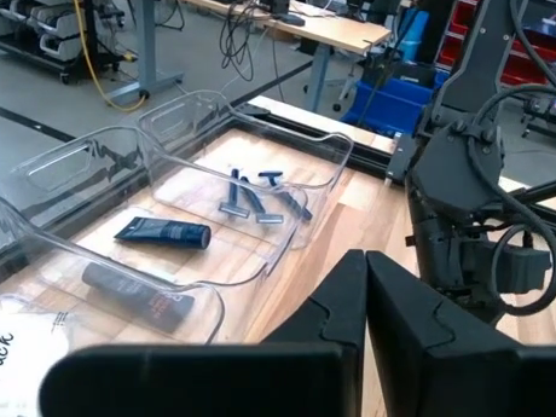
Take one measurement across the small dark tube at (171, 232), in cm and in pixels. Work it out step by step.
True size ≈ 10.4 cm
Edges: (124, 228), (211, 237)
Apparent size = √((211 − 124)² + (237 − 228)²) = 87 px
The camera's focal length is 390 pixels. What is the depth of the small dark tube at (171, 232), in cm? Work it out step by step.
Depth = focal length × true size ÷ apparent size = 390 × 10.4 ÷ 87 = 46.6 cm
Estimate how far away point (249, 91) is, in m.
3.073
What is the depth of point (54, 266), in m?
0.397
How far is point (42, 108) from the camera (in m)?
2.259
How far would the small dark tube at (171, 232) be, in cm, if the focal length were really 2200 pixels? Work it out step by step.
Depth = focal length × true size ÷ apparent size = 2200 × 10.4 ÷ 87 = 263.0 cm
